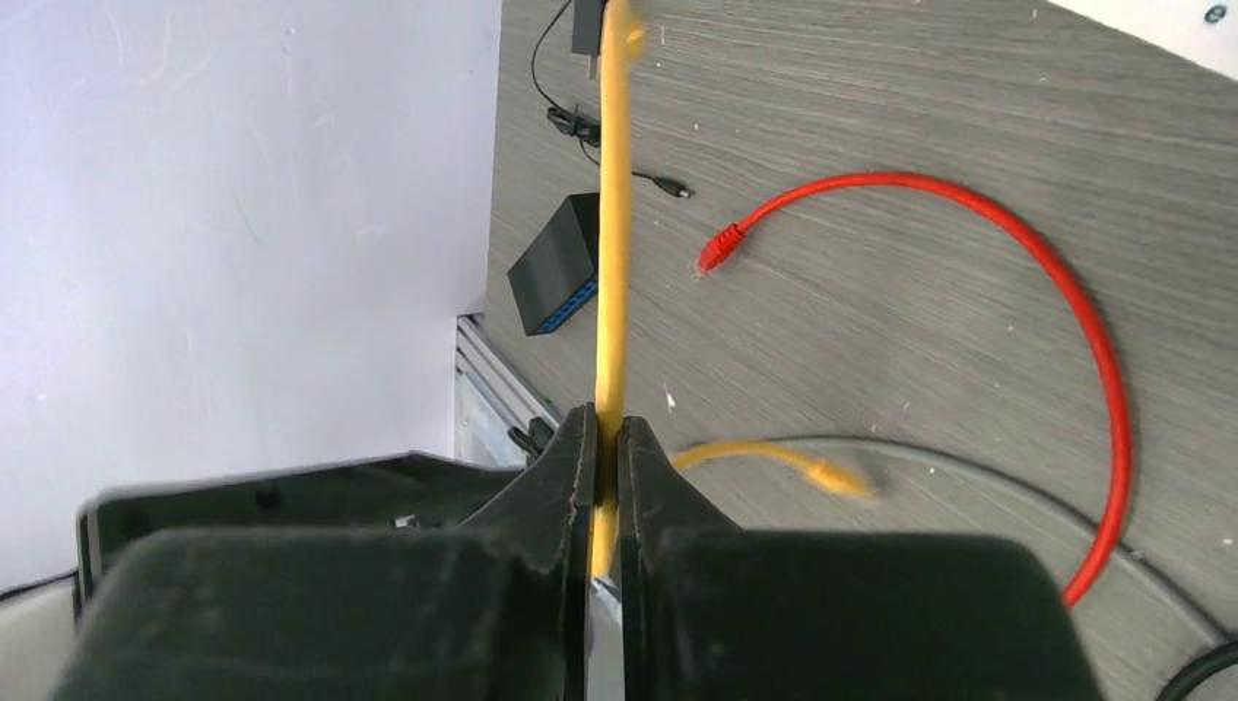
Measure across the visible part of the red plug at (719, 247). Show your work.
Actual span ≈ 3.7 cm
Edge pixels: (695, 272), (739, 228)
Apparent span = √((739 - 695)² + (272 - 228)²) = 62 px
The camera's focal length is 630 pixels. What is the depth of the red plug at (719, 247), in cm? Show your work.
Depth = focal length × actual span / apparent span = 630 × 3.7 / 62 = 37.6 cm
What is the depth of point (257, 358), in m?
0.675
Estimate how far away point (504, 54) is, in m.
0.585
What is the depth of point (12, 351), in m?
0.553
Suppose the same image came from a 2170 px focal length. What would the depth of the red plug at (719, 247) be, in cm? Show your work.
Depth = focal length × actual span / apparent span = 2170 × 3.7 / 62 = 129.5 cm
